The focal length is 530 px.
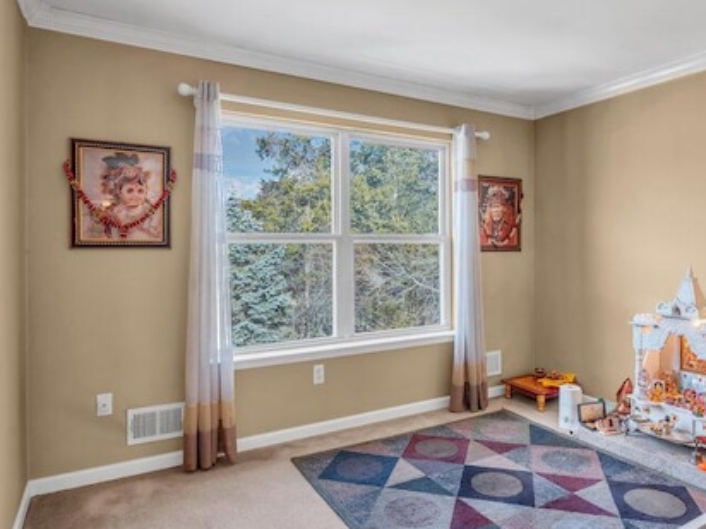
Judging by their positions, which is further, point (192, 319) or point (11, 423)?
point (192, 319)

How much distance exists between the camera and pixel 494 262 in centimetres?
433

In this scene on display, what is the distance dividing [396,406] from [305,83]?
93.0 inches

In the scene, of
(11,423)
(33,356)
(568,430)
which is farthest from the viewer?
(568,430)

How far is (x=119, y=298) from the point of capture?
3.10 metres

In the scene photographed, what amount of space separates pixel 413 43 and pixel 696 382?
266cm

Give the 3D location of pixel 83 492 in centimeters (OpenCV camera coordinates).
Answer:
(-137, 117, 295)

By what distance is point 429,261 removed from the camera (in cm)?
416

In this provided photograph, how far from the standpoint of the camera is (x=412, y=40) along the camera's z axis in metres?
3.10

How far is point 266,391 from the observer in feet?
11.4

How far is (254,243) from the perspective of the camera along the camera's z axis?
352 cm

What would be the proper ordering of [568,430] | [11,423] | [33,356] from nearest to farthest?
[11,423]
[33,356]
[568,430]

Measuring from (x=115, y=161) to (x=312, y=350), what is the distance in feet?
5.33

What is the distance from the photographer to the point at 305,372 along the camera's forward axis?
3.61 metres

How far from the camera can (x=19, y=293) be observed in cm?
272

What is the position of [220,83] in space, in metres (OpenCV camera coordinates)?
(-0.79, -1.10, 3.32)

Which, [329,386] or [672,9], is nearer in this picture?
[672,9]

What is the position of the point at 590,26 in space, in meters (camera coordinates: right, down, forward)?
(1.32, -1.32, 2.81)

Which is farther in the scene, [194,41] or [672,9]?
[194,41]

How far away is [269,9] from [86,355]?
2066mm

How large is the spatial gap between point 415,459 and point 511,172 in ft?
8.21

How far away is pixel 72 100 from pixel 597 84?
3415 millimetres

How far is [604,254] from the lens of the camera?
12.7 ft
